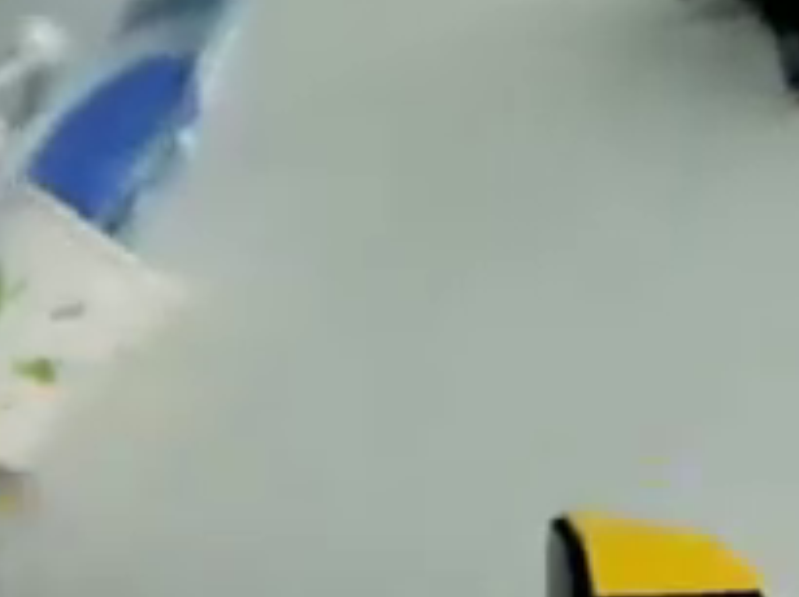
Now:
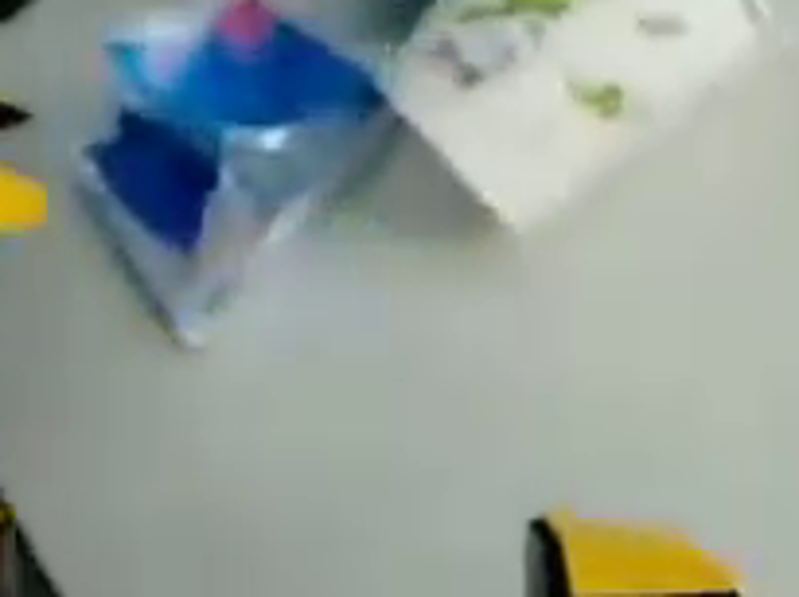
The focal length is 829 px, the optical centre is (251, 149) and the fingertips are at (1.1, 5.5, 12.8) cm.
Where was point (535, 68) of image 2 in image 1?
out of view
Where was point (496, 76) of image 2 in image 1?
out of view
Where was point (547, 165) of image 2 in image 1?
[18, 423]
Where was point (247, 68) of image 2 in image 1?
out of view
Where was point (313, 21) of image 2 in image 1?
out of view
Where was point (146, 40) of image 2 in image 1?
out of view
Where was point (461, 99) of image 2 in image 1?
out of view
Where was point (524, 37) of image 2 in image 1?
out of view
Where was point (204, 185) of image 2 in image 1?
out of view
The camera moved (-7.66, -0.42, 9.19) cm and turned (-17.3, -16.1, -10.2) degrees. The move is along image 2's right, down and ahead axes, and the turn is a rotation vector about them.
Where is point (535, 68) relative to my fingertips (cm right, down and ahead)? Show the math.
Same point in image 1: out of view, so can't triangulate
Estimated depth ≈ 17.2 cm
Right of the camera ≈ 6.2 cm
Down from the camera ≈ -1.8 cm
From the fingertips = (right, down, depth) − fingertips = (6.2, -1.8, 17.2) − (1.1, 5.5, 12.8) = (5.1, -7.3, 4.4) cm
Would the fingertips close on that exact spot? no
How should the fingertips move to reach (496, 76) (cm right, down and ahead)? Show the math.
Same point in image 1: out of view, so can't triangulate
Estimated depth ≈ 17.5 cm
Right of the camera ≈ 5.4 cm
Down from the camera ≈ -1.6 cm
From the fingertips = (right, down, depth) − fingertips = (5.4, -1.6, 17.5) − (1.1, 5.5, 12.8) = (4.3, -7.1, 4.7) cm
Would the fingertips close on that exact spot? no
